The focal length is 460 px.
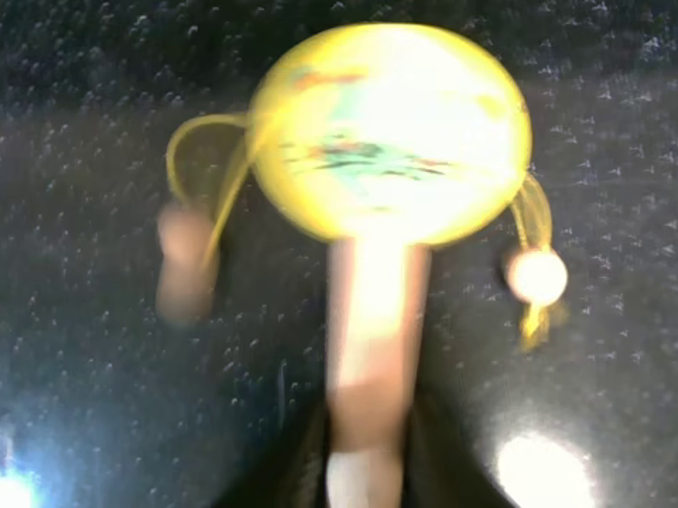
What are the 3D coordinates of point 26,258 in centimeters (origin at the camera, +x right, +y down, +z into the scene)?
(-7.1, 0.1, 10.8)

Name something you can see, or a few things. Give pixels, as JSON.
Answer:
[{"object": "yellow pellet drum toy", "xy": [390, 134]}, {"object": "wooden handle", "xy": [372, 352]}]

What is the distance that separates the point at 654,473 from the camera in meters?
0.09

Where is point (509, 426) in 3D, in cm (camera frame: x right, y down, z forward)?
(3.7, 3.7, 9.6)

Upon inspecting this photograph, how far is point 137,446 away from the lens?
100mm

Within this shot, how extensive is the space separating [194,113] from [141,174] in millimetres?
19

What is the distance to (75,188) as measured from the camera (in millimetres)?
110

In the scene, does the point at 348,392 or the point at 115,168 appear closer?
the point at 348,392

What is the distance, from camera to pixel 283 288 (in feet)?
0.34

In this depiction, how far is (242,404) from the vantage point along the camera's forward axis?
3.95 inches

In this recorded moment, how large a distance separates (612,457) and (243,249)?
3.61 inches

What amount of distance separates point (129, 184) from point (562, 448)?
113mm

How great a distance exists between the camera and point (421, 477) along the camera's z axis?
0.221 feet

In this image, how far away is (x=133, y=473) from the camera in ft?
0.33

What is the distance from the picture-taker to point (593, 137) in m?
0.10

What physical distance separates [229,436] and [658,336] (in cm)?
9.6

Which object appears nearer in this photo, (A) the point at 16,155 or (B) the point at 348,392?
(B) the point at 348,392
